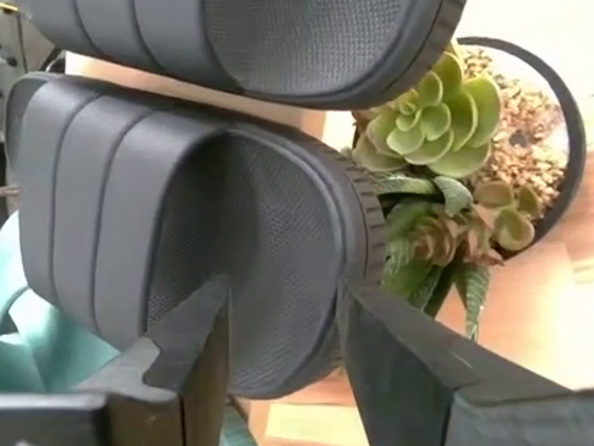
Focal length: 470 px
Q: What's the planar correction from the current tool axis to the black slide at 208,228? Use meters. Number only. Use signs: + is left and up.
A: [0.022, 0.005]
Q: From the hand camera, give the small potted succulent at 467,156's vertical offset from the gripper centerline. Use meters. Number only. Use signs: + is up.
A: 0.011
Q: How far ahead of the fingertips, along the approach axis, is the small potted succulent at 467,156? Use meters. Number only.
A: 0.091
Q: State whether the small potted succulent at 467,156 appears left or right of the gripper.
A: right
